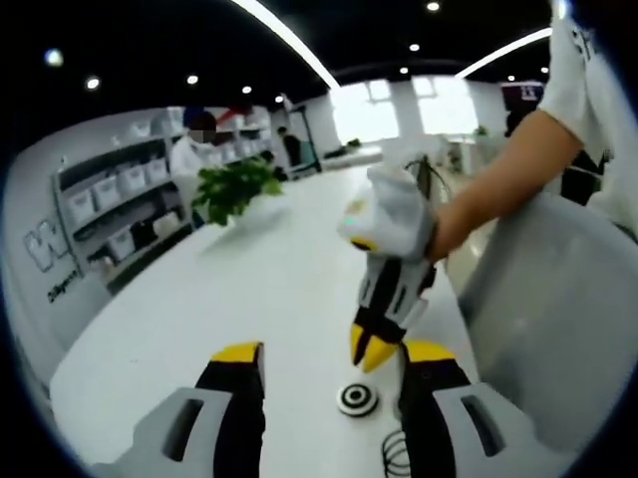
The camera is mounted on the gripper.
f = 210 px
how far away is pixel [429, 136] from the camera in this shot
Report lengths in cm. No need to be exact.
395 cm
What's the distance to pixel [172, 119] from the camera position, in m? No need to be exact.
1.69 m
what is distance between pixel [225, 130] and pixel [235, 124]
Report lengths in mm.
223 mm
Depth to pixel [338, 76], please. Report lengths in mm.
3607 mm
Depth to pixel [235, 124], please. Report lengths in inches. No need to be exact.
107 in
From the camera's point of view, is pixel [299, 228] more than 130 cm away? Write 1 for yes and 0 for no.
0
